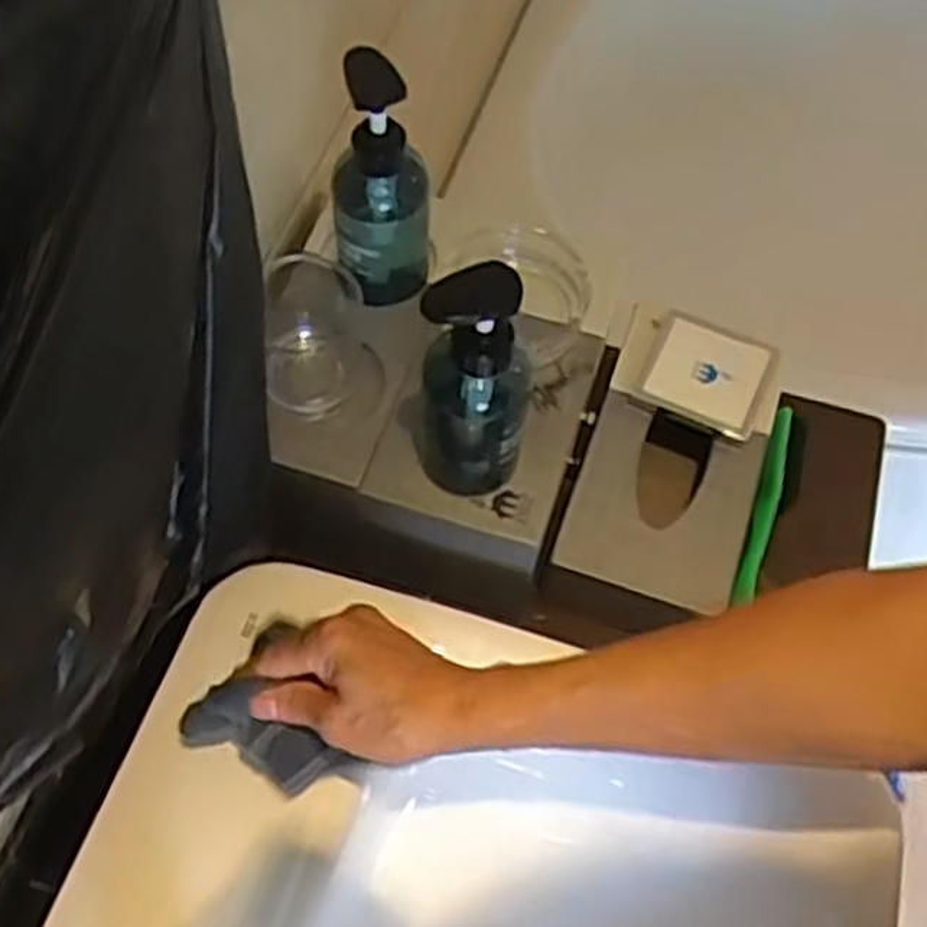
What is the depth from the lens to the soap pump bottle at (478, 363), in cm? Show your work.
Opposite edges: (480, 262), (467, 497)
True span parallel to the image plane ≈ 13.8 cm
Span in the image = √((480 − 467)² + (497 − 262)²) = 235 px
Focal length ≈ 1030 px
Depth = focal length × true span / span in the image = 1030 × 13.8 / 235 = 60.5 cm
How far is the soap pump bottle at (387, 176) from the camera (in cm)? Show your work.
Opposite edges: (377, 49), (383, 306)
True span parallel to the image plane ≈ 16.8 cm
Span in the image = √((383 − 377)² + (306 − 49)²) = 257 px
Depth = focal length × true span / span in the image = 1030 × 16.8 / 257 = 67.3 cm
